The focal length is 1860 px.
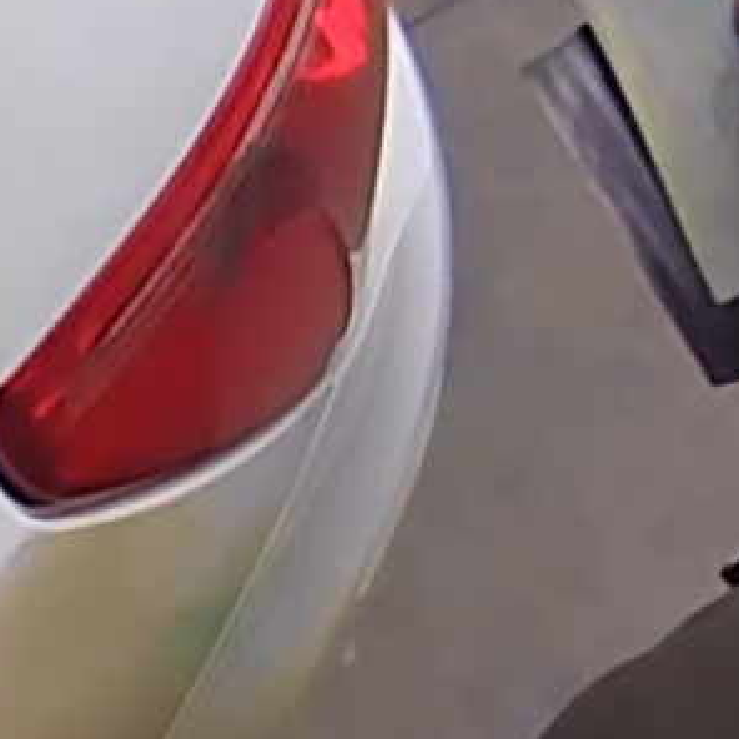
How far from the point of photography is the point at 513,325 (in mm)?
1569

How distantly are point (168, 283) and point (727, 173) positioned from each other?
20.2 cm

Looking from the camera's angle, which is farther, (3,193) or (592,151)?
(592,151)

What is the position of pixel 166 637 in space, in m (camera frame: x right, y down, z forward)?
(-0.068, 0.090, 0.622)

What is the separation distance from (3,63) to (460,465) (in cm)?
101.8

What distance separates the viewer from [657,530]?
1.494 metres

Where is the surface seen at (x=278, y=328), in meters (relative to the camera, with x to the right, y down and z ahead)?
(-0.033, -0.015, 0.666)

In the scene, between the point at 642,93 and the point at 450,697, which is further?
the point at 450,697

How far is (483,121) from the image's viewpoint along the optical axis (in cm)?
163.4

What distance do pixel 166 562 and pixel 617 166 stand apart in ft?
0.635

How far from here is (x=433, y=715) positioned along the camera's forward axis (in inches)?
57.45

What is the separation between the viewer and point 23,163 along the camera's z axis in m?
0.510

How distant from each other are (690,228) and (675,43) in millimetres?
61

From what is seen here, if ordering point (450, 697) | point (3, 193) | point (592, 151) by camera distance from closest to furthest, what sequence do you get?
point (3, 193) → point (592, 151) → point (450, 697)

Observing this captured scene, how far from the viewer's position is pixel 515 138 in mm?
1635

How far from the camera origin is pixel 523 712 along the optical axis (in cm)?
146.9

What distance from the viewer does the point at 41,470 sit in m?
0.504

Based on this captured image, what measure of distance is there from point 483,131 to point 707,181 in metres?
1.033

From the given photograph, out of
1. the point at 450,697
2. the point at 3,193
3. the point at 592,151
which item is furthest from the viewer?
the point at 450,697

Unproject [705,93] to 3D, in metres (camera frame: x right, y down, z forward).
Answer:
(0.110, -0.090, 0.608)

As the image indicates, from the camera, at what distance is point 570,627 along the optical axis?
1485mm

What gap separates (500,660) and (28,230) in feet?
3.320
